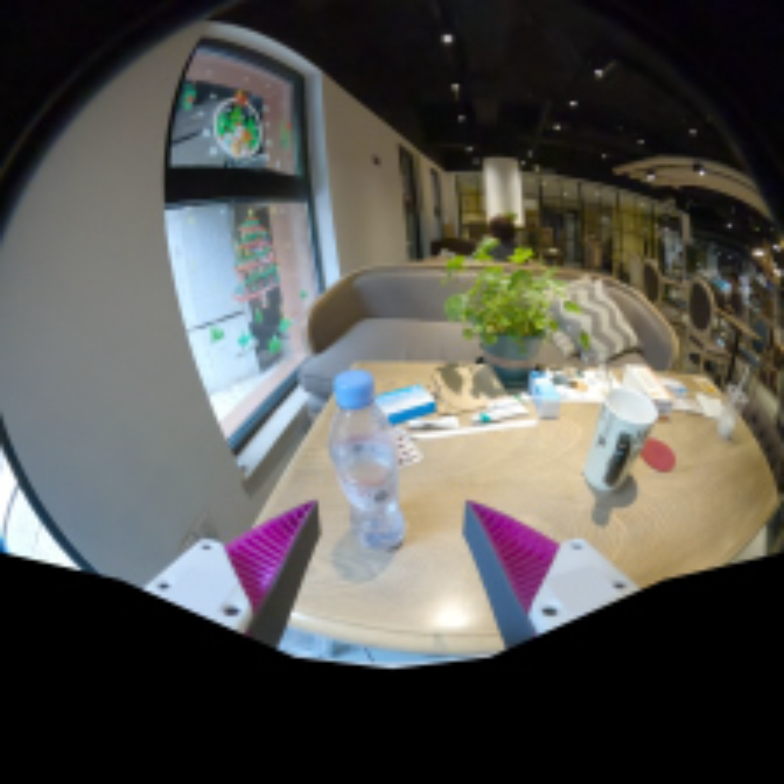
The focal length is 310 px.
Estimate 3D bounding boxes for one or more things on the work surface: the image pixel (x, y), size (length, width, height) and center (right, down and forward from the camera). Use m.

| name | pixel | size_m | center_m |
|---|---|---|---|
| clear plastic water bottle | [362, 439] | [0.057, 0.032, 0.218] | [-0.021, 0.090, 0.288] |

